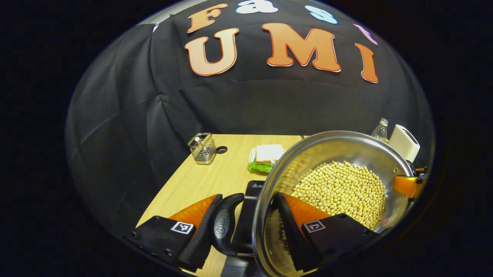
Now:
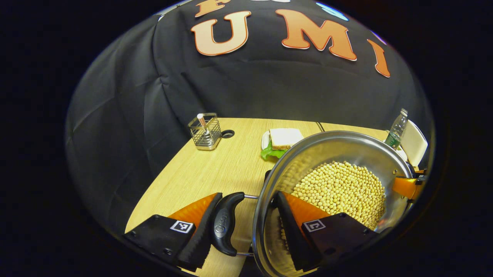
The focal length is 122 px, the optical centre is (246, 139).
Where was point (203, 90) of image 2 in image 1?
[200, 108]
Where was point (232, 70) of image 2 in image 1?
[224, 91]
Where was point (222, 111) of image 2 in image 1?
[218, 128]
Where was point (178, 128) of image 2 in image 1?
[178, 143]
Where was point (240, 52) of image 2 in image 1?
[231, 72]
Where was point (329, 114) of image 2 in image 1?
[313, 127]
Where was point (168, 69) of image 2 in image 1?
[166, 87]
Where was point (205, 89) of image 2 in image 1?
[201, 108]
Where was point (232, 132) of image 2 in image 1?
[226, 148]
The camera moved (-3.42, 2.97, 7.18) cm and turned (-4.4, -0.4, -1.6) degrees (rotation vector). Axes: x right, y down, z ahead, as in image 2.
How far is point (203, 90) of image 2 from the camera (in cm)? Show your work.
Same point in image 1: (200, 108)
Lens distortion: too large to triangulate
Estimated depth ≈ 54.2 cm
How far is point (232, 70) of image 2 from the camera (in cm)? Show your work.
Same point in image 1: (224, 91)
Lens distortion: too large to triangulate
Estimated depth ≈ 44.9 cm
